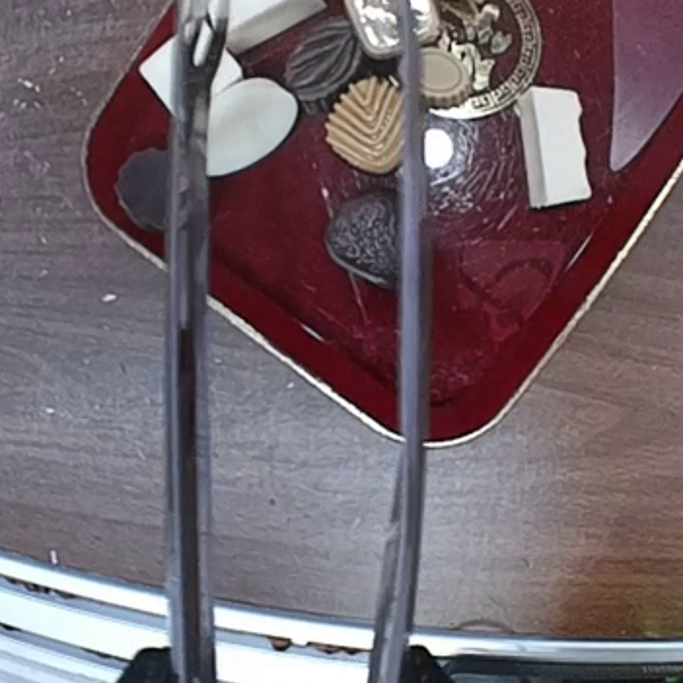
(1) If this photo were rotated 180 degrees, which side would the red tray at [654, 10] be on, right or left?
A. right B. left
Solution: B
(2) If we cropped this photo down to only its left half, would the part of the red tray at [654, 10] still be in it?
A. no B. yes
Solution: A
